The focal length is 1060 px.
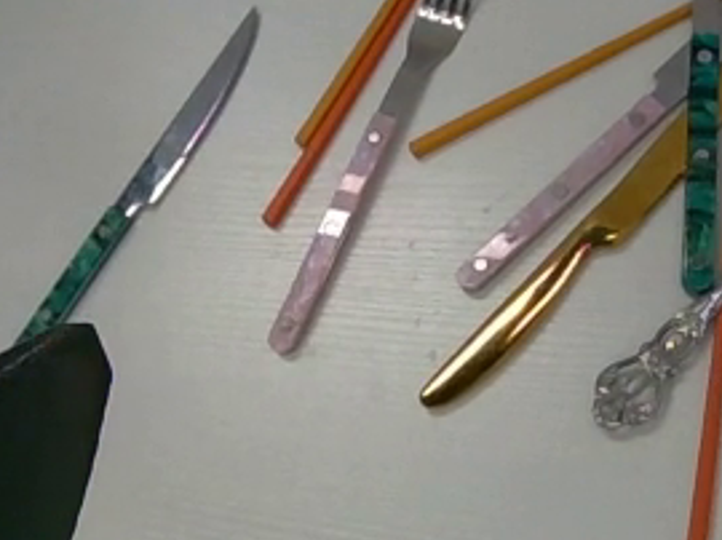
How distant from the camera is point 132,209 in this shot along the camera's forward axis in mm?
495

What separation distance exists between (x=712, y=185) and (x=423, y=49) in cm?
14.6

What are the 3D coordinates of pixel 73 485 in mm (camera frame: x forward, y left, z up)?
(142, 38, -28)

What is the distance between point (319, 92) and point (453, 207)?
0.089 metres

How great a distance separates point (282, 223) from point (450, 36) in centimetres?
11.5

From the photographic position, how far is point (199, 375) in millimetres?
463

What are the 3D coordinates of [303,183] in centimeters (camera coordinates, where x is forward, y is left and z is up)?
(47.8, 2.6, 4.0)

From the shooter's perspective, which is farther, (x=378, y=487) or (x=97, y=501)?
(x=97, y=501)

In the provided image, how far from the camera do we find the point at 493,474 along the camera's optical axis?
414 mm

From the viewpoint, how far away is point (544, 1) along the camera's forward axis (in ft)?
1.554

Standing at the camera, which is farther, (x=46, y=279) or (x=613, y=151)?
(x=46, y=279)

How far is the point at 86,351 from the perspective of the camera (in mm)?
148

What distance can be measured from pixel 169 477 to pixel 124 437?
1.13 inches

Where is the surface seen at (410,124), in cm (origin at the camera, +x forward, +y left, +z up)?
(47.2, -2.3, 6.6)

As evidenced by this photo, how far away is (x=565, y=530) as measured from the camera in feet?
1.314

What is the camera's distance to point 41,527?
0.428 feet

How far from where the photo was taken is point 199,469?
44.9 cm

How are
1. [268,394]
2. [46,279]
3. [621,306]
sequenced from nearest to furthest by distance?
[621,306], [268,394], [46,279]

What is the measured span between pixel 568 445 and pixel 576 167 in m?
0.115

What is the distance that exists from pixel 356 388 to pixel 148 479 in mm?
97

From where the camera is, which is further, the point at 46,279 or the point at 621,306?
the point at 46,279

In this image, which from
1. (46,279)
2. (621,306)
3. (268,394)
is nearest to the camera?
(621,306)

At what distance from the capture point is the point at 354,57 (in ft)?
1.595
